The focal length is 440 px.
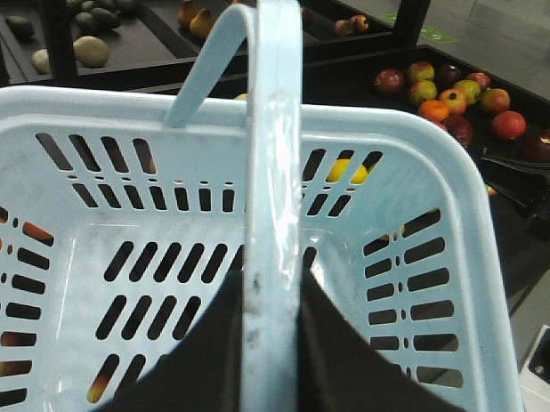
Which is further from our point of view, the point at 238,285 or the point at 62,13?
the point at 62,13

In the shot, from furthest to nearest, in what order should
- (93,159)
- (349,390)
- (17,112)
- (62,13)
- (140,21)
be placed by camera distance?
(140,21) → (62,13) → (93,159) → (17,112) → (349,390)

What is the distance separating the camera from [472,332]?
0.702 ft

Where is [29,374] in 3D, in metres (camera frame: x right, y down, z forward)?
(-0.158, 0.108, 0.287)

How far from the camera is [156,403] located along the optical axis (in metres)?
0.062

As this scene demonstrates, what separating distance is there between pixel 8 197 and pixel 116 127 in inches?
3.33

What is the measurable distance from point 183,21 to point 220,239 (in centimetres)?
126.8

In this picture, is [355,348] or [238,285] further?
[238,285]

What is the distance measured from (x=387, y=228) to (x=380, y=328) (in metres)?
0.067

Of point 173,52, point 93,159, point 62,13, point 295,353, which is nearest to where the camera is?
point 295,353

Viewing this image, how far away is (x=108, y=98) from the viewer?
0.711 feet

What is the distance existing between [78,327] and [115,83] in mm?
813

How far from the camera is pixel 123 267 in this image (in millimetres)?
334

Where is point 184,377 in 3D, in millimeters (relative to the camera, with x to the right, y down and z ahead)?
(-14, 27, 70)

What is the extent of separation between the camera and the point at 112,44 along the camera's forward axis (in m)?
1.262

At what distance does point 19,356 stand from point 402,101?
118.7cm

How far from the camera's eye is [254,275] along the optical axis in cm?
10.0

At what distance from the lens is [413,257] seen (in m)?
0.290

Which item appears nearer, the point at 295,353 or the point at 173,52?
the point at 295,353

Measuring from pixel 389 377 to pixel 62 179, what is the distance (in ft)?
0.866

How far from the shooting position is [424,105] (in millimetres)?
1155

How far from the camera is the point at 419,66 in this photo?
1.329 m

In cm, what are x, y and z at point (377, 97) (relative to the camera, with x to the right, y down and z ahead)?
(29.6, -31.3, 126.6)
